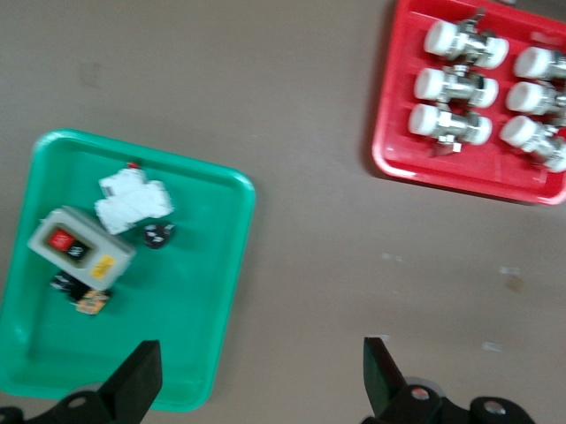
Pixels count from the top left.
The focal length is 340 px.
Prompt: Please estimate how far pixel [169, 367] lies from the green tray seen at [225, 265].
Response: It's about 16.5cm.

Prompt: Kindly provide the distance between pixel [507, 157] and pixel [287, 258].
Response: Straight line: 37.4cm.

Prompt: Give me the depth of the green tray seen at [225, 265].
Response: 46.1cm from the camera.

